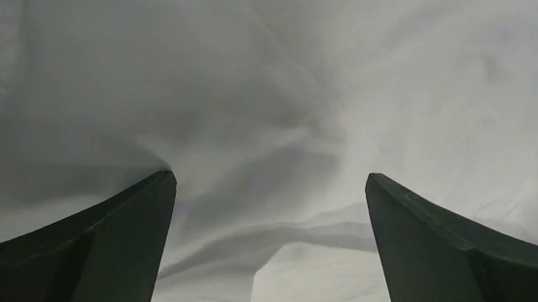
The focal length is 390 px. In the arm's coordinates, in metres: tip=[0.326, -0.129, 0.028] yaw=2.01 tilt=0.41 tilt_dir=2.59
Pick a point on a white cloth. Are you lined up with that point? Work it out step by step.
White cloth: pixel (276, 48)
Spot straight below the gripper: (257, 159)
Offset right in the picture ≈ 0.007 m
Offset up in the picture ≈ 0.048 m
Picture right, in the arm's axes = (cos(yaw), sin(yaw)) = (cos(2.01), sin(2.01)) = (-0.425, 0.905)
Picture up, in the arm's axes = (-sin(yaw), cos(yaw)) = (-0.905, -0.425)
Move = offset right × picture right + offset up × picture up = 0.007 × (-0.425, 0.905) + 0.048 × (-0.905, -0.425) = (-0.046, -0.014) m
Target = tip + move = (0.326, -0.129) + (-0.046, -0.014) = (0.280, -0.143) m
Length of the move = √((-0.046)² + (-0.014)²) = 0.048 m
Lined up (within 0.02 m)? 0.048 ≥ 0.02, so no
